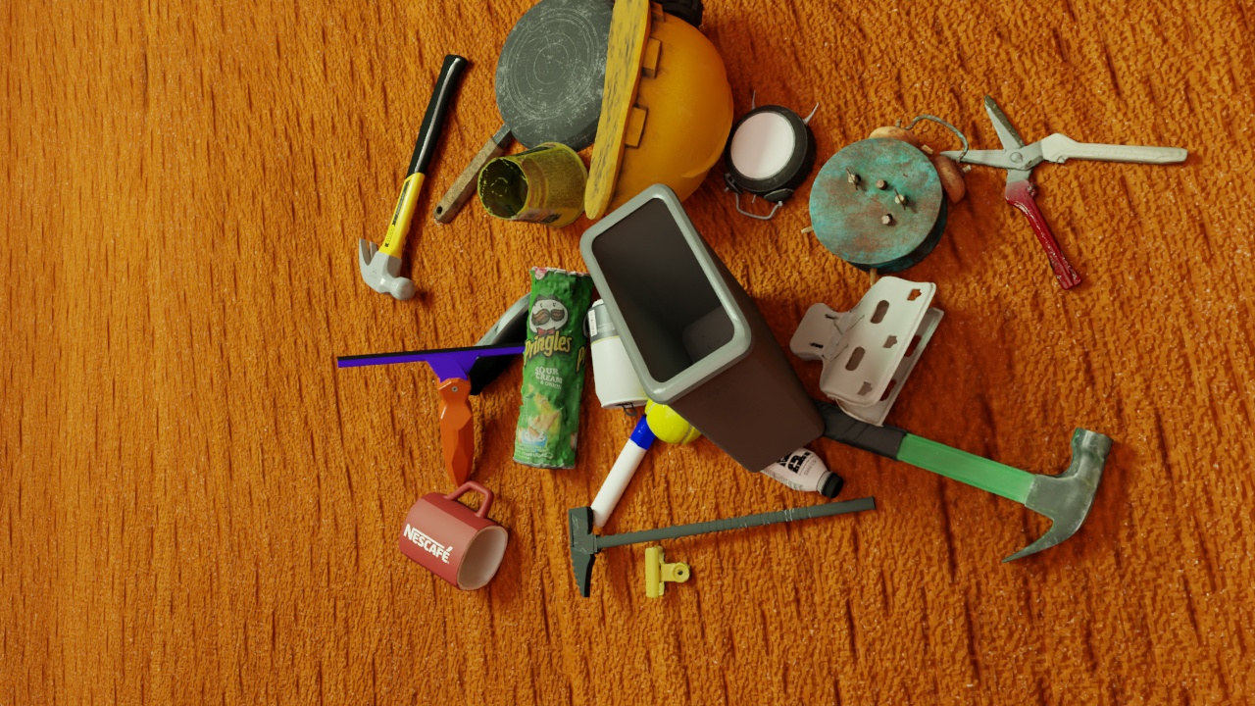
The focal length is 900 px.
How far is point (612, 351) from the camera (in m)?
0.941
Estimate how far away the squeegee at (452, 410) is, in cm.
105.7
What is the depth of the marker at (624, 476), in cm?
98.2
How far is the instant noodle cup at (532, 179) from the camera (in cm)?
101.9
